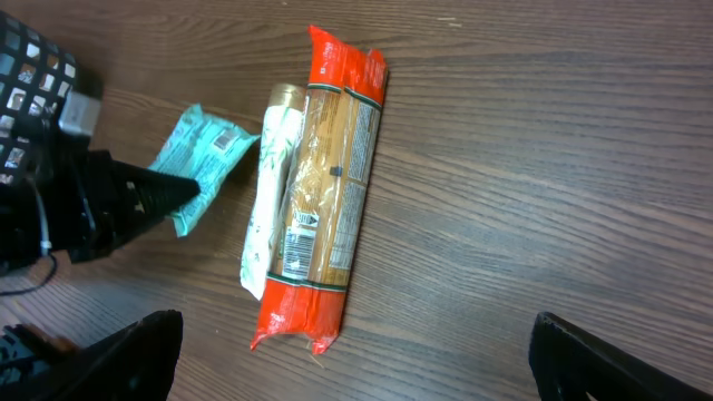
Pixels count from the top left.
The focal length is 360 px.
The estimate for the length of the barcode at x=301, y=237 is 4.3 cm.
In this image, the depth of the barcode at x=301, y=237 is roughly 32.1 cm.
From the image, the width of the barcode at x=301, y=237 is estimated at 2.5 cm.
